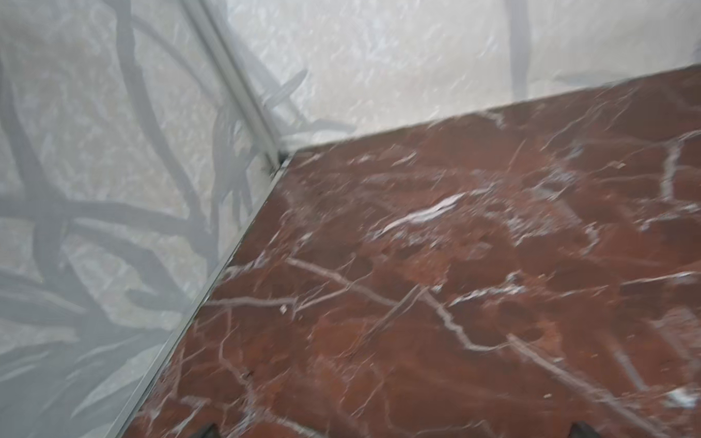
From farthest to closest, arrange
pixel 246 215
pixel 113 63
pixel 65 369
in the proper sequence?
1. pixel 246 215
2. pixel 113 63
3. pixel 65 369

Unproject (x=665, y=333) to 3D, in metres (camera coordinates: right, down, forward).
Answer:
(0.185, 0.063, 0.178)

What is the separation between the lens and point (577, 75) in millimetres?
429

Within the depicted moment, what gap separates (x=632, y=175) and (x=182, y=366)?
41.6 cm

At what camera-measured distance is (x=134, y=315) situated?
1.295 feet

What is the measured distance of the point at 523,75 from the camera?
449 mm

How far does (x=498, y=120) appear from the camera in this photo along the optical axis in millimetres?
420

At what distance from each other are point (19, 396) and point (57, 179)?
173 millimetres

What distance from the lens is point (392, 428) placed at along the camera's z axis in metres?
0.20

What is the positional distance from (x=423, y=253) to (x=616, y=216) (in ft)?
0.51

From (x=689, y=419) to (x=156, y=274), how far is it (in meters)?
0.48

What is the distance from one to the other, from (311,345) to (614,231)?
0.815ft

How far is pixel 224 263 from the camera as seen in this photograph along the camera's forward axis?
43.5 cm

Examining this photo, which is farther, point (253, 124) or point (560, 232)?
point (253, 124)

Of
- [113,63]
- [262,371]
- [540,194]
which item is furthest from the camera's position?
[113,63]

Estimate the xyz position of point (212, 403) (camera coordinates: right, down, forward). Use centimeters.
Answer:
(-10.3, 13.1, 26.9)

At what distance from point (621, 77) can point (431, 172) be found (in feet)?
0.92

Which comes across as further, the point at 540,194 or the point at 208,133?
the point at 208,133

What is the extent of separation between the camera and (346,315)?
0.919 feet

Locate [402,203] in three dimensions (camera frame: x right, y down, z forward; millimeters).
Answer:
(57, -15, 365)

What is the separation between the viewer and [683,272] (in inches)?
7.86

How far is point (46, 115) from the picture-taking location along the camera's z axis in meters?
0.35

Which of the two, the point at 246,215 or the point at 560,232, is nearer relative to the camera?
the point at 560,232
